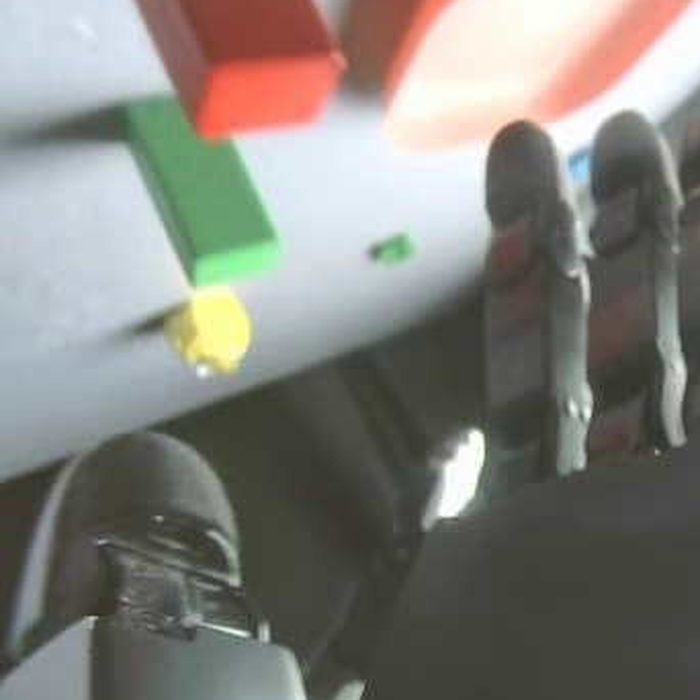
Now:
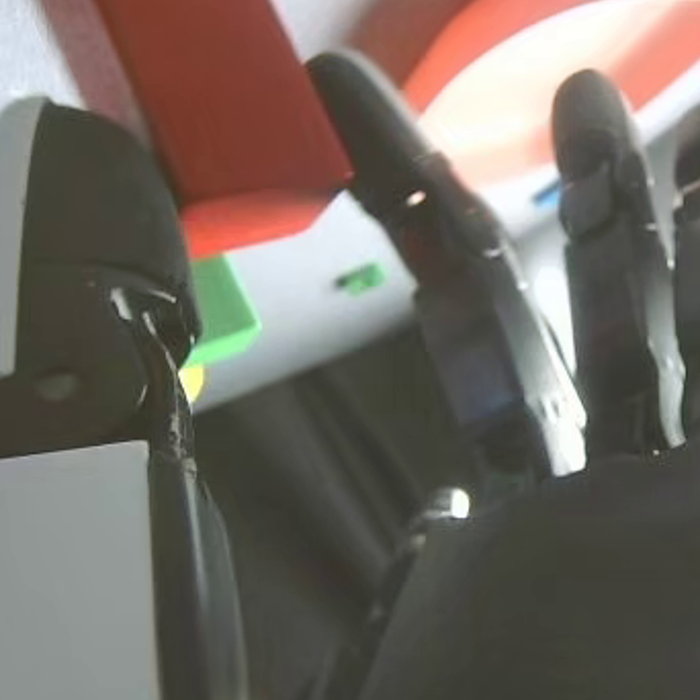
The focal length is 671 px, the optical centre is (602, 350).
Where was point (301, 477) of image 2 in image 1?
[343, 450]
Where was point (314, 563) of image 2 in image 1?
[353, 531]
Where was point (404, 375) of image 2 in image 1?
[440, 358]
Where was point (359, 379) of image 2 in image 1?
[398, 360]
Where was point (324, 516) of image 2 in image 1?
[363, 487]
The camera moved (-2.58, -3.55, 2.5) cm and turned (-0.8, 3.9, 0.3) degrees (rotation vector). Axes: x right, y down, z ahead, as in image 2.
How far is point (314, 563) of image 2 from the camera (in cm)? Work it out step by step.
Same point in image 1: (353, 531)
Lens distortion: small
With the camera's turn undone = (353, 531) rotated by (0.8, -3.9, -0.3) degrees = (302, 527)
Parallax in y = 527 − 563 = -36 px
Pixels from centre = 527 − 350 = 177 px
Depth = (focal length × move down − pixels from centre × move ahead) / parallax = (671 × (-3.55) − 177 × 2.5) / (-36) = (-2382.05 − 442.5) / (-36) = -2824.55 / (-36) = 78.5 cm
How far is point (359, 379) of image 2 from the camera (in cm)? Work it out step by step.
Same point in image 1: (398, 360)
Lens distortion: small
With the camera's turn undone = (398, 360) rotated by (0.8, -3.9, -0.3) degrees = (347, 352)
Parallax in y = 352 − 379 = -27 px
Pixels from centre = 352 − 350 = 2 px
Depth = (focal length × move down − pixels from centre × move ahead) / parallax = (671 × (-3.55) − 2 × 2.5) / (-27) = (-2382.05 − 5) / (-27) = -2387.05 / (-27) = 88.4 cm
